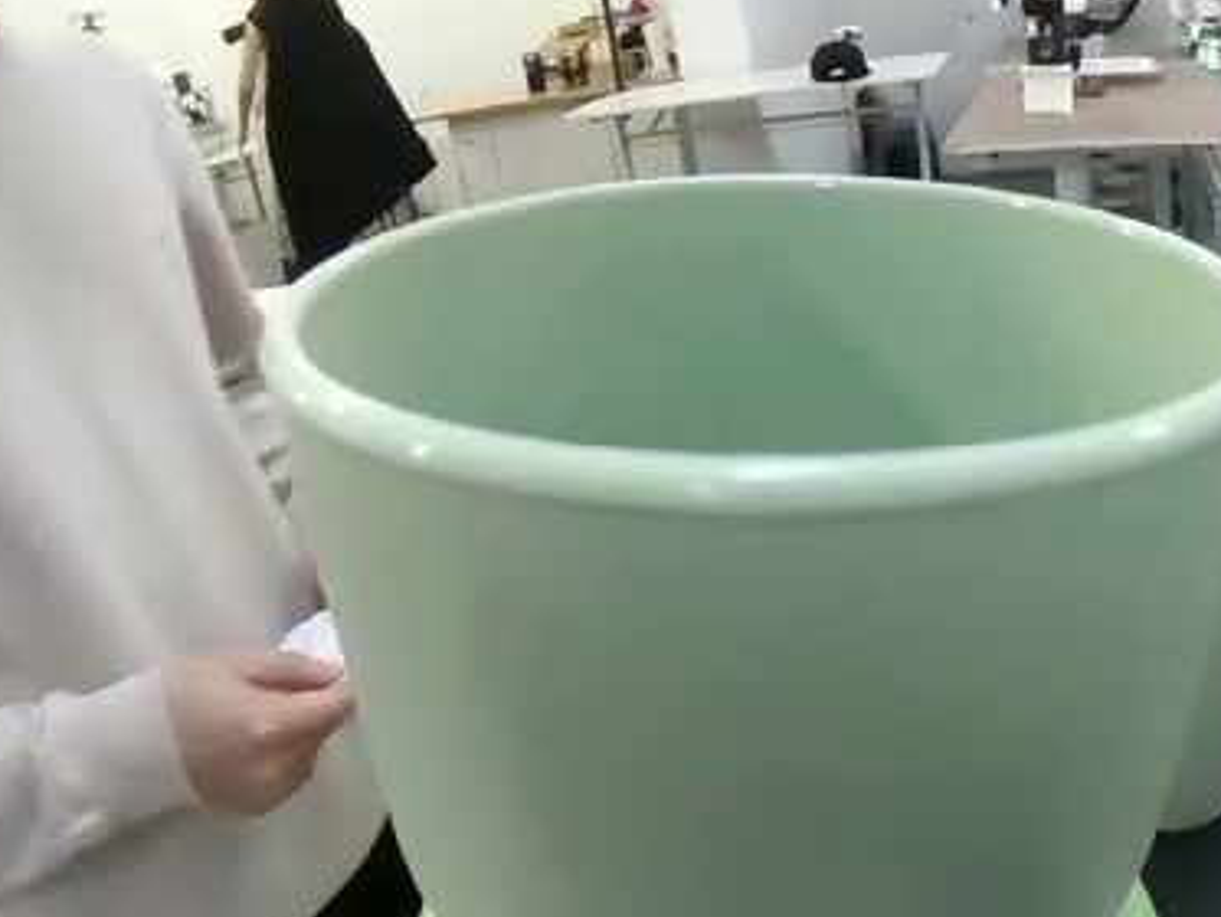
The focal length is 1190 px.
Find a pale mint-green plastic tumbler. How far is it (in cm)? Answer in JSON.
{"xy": [777, 528], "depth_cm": 5.8}
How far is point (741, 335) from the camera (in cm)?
12.1
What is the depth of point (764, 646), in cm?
6.1
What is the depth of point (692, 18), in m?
3.639
